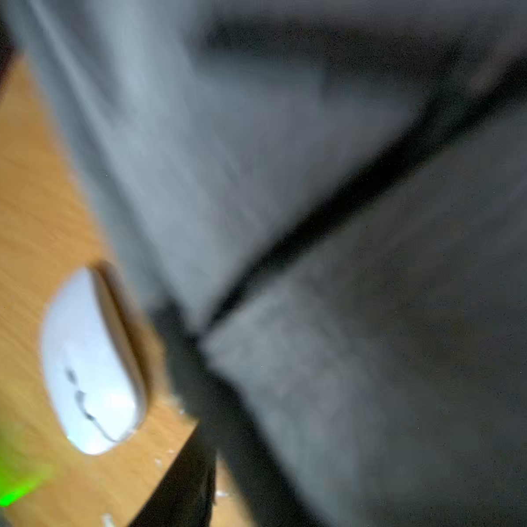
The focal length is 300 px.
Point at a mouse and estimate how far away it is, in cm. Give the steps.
Position in the image: (92, 365)
Edge pixels: (65, 282), (114, 447)
Size in pixels = sqrt((114 - 65)^2 + (447 - 282)^2) = 172 px
Real size: about 10.7 cm
Depth = focal length * real size / size in pixels = 300 * 10.7 / 172 = 18.7 cm
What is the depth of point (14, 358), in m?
0.240
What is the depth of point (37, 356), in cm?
22.9
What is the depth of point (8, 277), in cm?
26.4
